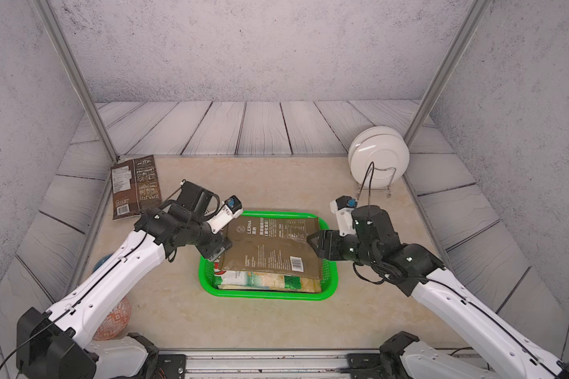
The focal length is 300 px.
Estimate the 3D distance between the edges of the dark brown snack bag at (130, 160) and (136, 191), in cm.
15.6
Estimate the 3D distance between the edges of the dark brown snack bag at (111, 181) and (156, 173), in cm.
16.8
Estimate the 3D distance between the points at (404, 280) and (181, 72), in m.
0.853
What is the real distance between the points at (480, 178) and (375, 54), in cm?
47.8
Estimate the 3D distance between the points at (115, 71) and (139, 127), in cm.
23.5
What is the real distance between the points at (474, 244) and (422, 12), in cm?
69.0
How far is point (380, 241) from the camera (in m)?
0.567
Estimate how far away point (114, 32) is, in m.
0.898
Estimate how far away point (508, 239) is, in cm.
76.5
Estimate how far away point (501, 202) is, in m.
0.791
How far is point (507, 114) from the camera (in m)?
0.766
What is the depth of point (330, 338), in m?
0.801
